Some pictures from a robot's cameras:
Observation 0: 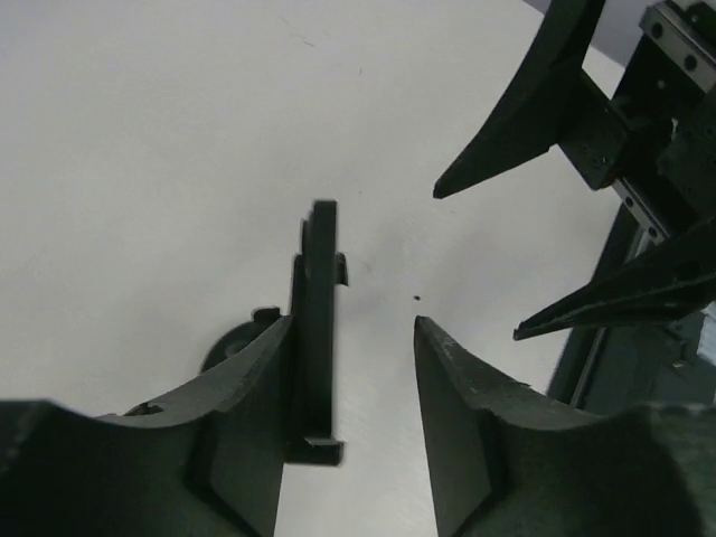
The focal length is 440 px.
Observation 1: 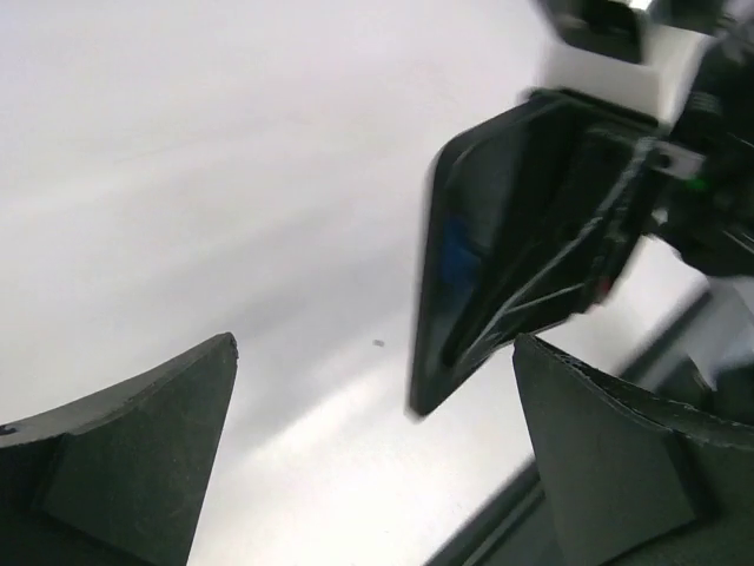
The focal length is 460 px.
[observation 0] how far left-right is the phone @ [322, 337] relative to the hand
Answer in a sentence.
Measured sideways from the fingers, the position of the phone @ [322, 337] is 10 mm to the left.

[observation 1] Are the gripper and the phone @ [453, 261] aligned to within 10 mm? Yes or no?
No

